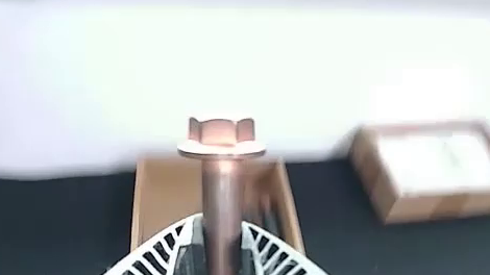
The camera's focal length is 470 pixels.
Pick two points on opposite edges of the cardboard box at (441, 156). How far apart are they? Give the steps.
True size ≈ 12.9 cm
Edge pixels: (440, 123), (445, 217)
Size in pixels = √((445 - 440)² + (217 - 123)²) = 94 px
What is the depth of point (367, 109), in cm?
59.4
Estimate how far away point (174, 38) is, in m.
0.451
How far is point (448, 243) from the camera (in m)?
0.581
